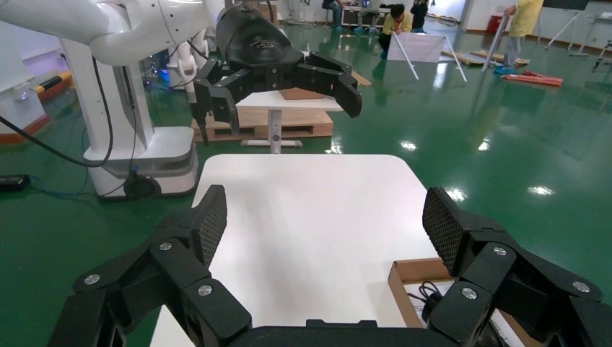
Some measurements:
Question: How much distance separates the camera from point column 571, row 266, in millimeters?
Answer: Somewhere near 1561 millimeters.

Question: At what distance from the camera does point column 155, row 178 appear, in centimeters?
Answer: That's 181.7 centimeters.

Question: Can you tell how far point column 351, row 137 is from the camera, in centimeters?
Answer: Around 269.3 centimeters.

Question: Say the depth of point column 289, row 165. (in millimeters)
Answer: Depth: 901 millimeters.

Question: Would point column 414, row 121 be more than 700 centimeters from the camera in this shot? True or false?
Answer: False.

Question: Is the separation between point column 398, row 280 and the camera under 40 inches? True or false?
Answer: True.

